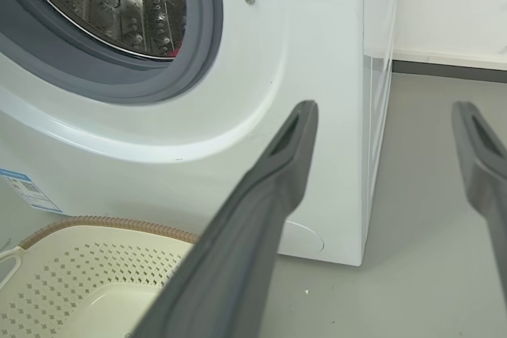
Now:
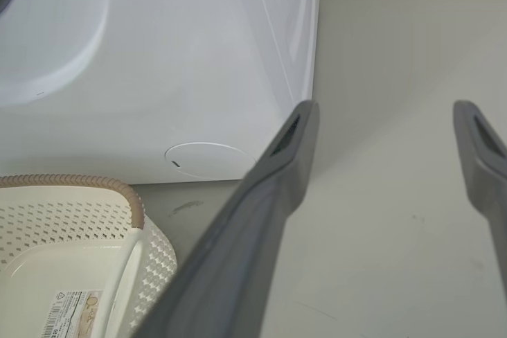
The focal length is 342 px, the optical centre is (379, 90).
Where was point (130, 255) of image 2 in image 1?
hidden
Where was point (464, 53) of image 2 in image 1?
out of view
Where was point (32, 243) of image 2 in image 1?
[114, 279]
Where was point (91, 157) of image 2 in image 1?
[190, 213]
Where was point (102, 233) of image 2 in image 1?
hidden
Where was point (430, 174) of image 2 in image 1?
[481, 288]
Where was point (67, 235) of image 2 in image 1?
[146, 278]
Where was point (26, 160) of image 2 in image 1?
[136, 204]
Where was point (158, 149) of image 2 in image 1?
hidden
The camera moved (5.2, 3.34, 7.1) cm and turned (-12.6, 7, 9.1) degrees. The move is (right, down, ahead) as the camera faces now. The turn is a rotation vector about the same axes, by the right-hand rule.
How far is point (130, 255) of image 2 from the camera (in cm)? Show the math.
In image 1: hidden, so can't triangulate
Estimated depth ≈ 32.8 cm
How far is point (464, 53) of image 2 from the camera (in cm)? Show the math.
In image 1: out of view, so can't triangulate
Estimated depth ≈ 72.6 cm
